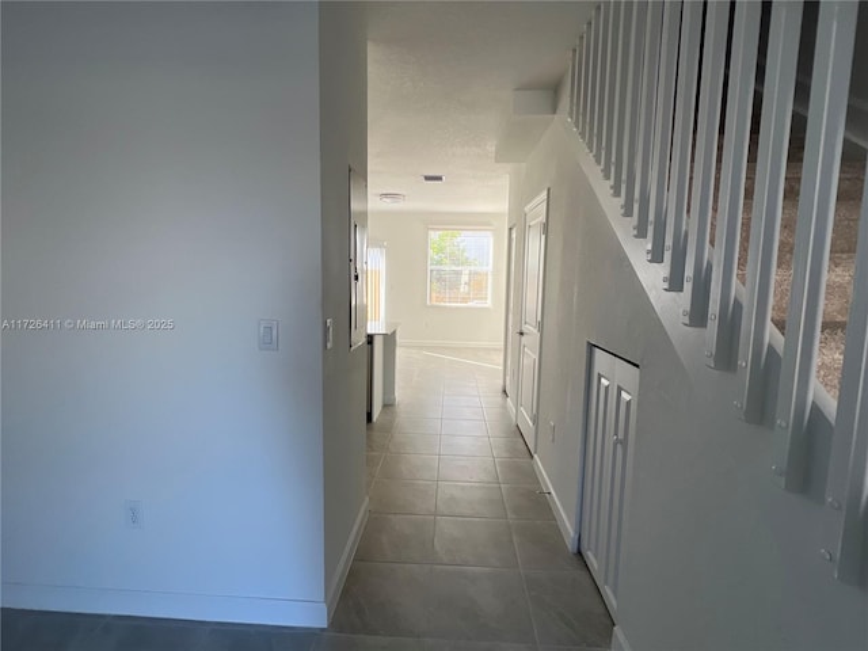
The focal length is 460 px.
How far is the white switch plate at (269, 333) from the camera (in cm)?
170.1
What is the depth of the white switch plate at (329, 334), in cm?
180.1
